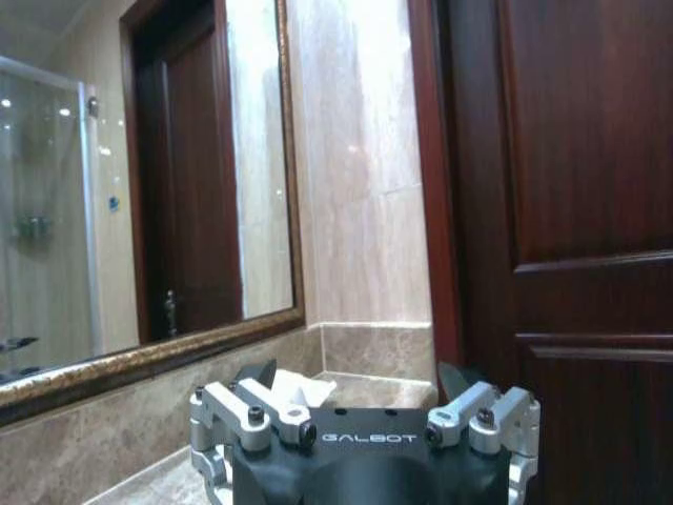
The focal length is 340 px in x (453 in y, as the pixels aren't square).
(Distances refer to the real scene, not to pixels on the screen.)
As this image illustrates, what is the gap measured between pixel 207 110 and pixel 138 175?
1.552 feet

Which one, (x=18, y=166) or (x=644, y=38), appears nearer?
(x=644, y=38)

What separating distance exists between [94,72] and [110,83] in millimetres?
209

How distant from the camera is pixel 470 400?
141 mm

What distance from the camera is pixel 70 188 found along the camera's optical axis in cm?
205.7

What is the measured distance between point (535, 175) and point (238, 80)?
42.78 inches

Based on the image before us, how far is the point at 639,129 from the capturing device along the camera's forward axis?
0.771 metres

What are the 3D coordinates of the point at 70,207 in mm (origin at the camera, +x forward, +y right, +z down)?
(2073, -1637, -218)

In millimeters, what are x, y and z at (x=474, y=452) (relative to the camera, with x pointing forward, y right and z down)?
(121, 48, 53)

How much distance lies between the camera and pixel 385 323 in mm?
1014

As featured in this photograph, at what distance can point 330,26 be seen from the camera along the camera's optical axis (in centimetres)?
113.7

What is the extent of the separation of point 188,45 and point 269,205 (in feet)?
2.877

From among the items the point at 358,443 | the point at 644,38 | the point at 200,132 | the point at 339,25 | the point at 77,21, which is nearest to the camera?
the point at 358,443

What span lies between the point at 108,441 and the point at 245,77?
3.479 feet

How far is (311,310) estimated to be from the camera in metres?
1.120

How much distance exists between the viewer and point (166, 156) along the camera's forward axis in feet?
5.799

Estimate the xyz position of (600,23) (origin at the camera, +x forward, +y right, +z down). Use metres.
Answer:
(0.803, 0.620, -0.412)

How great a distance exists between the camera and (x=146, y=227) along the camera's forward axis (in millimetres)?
1737

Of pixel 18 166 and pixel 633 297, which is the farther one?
pixel 18 166

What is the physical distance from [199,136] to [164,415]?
1191mm

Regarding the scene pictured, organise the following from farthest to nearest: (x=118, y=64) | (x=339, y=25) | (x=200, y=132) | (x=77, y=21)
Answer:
(x=77, y=21), (x=118, y=64), (x=200, y=132), (x=339, y=25)

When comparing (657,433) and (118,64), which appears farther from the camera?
(118,64)

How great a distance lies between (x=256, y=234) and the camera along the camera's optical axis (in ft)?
4.271
